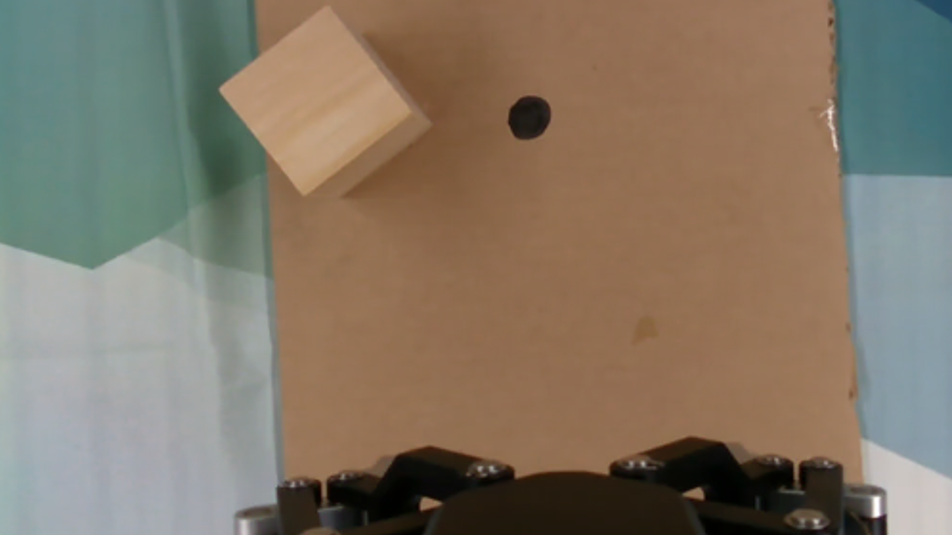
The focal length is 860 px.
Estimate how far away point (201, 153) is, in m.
0.431
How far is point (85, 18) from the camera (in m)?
0.430
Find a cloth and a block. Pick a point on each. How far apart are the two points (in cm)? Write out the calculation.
Cloth: at (83, 67), depth ≈ 43.1 cm
Block: at (324, 100), depth ≈ 37.1 cm
Offset in the image plane ≈ 13.9 cm
Depth offset = 43.1 - 37.1 = 6.0 cm
Total distance = √(offset in the image plane² + depth offset²) = √(13.9² + 6.0²) = 15.1 cm
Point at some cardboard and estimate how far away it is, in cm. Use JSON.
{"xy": [561, 297], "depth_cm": 42.9}
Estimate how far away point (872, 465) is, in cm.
44.0
